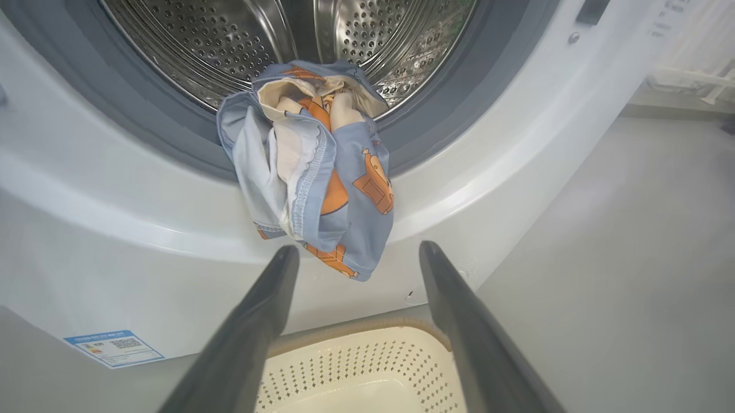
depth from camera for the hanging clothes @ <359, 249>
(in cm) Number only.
23.2
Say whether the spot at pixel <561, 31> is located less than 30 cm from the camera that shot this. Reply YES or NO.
YES.
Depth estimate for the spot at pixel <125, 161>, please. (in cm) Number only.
17.2
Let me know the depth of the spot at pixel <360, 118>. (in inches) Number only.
9.1
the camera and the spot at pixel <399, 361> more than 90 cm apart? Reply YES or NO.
NO.
